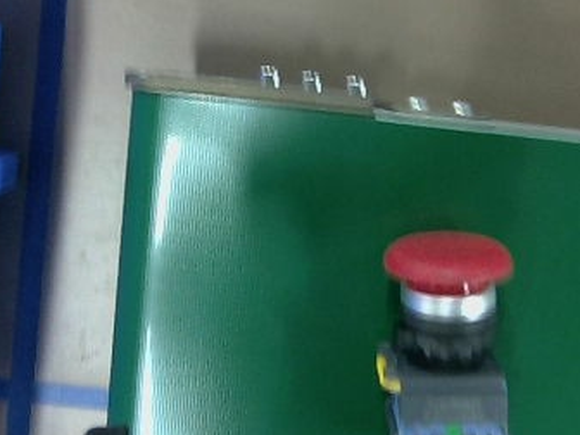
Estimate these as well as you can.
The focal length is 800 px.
Input: Out of the spot at pixel (80, 244) and the spot at pixel (245, 425), which is closer in?
Output: The spot at pixel (245, 425).
Input: which is nearer, the spot at pixel (232, 370) or the spot at pixel (59, 351)
Output: The spot at pixel (232, 370).
Input: I need the actual distance from the spot at pixel (49, 239) to the spot at pixel (245, 425), not the on-screen one. A rough figure will do.
Output: 5 inches.
Input: I'd like to know the distance between the spot at pixel (349, 99) and the spot at pixel (239, 418). A rough figure will do.
Output: 5 inches.
Input: Along the camera's optical axis, how much farther is the spot at pixel (49, 239) than the spot at pixel (349, 99)? A rough figure will do.
Output: 3 inches.
Input: What distance is the spot at pixel (239, 418) from the camera at? A rough figure will do.
Output: 11 inches.
